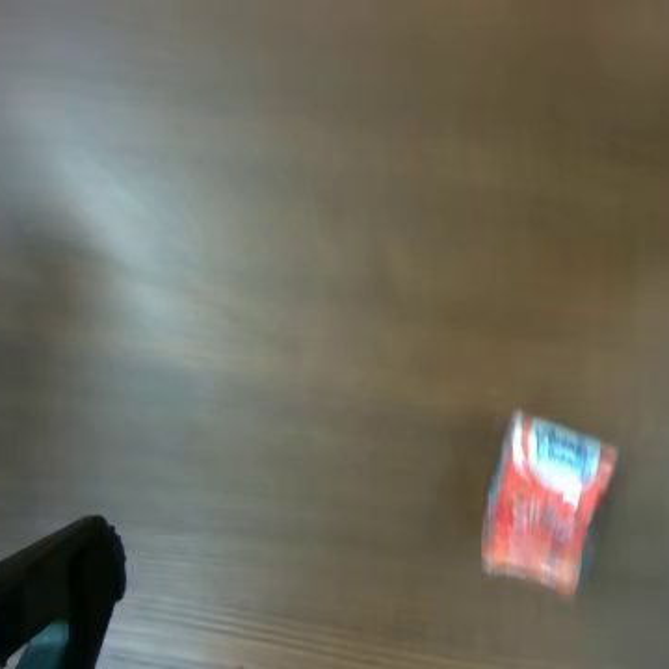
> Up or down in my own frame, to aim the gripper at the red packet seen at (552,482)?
down
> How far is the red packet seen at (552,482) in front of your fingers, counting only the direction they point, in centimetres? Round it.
16 centimetres
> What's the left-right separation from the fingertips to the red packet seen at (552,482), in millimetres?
63 millimetres to the right
